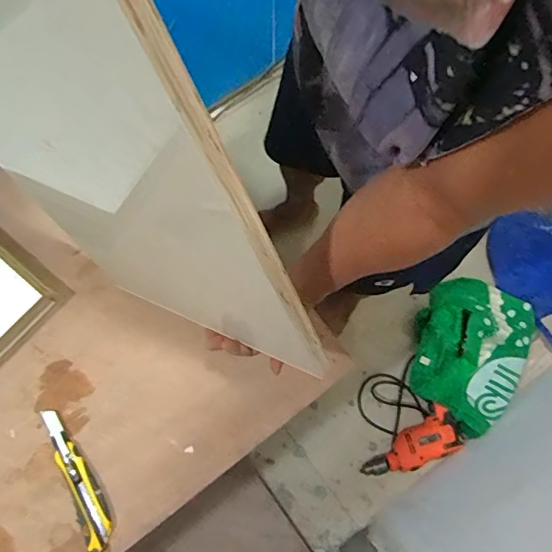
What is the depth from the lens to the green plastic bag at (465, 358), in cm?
117.1
